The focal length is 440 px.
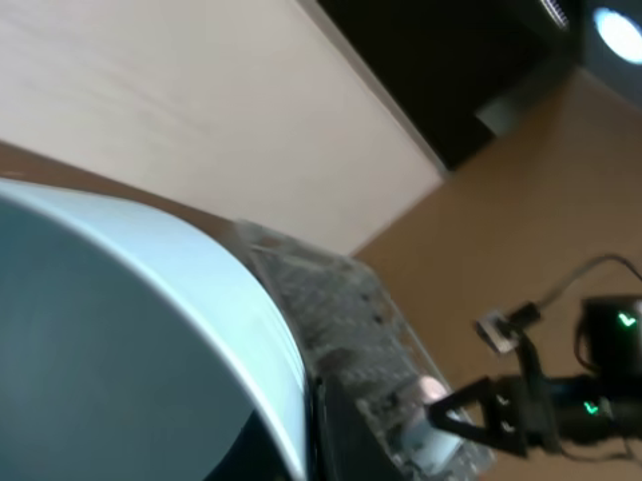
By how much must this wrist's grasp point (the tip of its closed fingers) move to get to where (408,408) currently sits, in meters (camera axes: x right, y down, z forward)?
(0.154, 0.255, 0.655)

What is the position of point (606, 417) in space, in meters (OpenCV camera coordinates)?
(0.245, 0.152, 0.377)

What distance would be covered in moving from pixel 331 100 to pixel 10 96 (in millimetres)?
457

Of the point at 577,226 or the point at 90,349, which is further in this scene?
the point at 577,226

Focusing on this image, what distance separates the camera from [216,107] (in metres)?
0.624

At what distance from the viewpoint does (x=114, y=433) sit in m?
0.127

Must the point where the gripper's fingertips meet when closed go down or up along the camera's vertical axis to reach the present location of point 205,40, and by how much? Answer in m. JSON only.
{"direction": "up", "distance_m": 0.284}

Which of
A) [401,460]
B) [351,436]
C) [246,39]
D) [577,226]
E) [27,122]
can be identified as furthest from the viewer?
[577,226]

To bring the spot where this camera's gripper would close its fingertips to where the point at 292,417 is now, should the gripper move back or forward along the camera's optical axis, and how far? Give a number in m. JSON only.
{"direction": "back", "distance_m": 0.024}

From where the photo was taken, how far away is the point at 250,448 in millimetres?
61

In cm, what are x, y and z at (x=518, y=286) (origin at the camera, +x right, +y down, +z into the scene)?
(46.4, 10.9, 103.4)

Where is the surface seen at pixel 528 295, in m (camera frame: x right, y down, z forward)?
(0.482, 0.129, 1.018)

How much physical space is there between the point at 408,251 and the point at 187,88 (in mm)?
777

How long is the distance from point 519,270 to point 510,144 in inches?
12.72

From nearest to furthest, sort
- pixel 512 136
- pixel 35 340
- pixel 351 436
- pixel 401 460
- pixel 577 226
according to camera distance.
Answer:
1. pixel 351 436
2. pixel 35 340
3. pixel 401 460
4. pixel 577 226
5. pixel 512 136

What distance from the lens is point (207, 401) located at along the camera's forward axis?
12.1cm

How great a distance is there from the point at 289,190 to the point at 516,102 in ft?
2.115

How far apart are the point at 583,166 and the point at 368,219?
1.695ft

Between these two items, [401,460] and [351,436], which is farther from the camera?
[401,460]

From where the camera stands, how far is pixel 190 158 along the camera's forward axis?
2.205 ft

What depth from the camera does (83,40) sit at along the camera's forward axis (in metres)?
0.464

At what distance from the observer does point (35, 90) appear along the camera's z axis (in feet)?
1.563

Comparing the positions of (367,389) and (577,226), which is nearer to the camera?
(367,389)

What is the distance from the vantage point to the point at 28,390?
122 mm

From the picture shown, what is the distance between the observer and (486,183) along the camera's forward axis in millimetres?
1124

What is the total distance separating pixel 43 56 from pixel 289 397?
0.529 metres

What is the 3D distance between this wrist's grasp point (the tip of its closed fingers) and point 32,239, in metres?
0.078
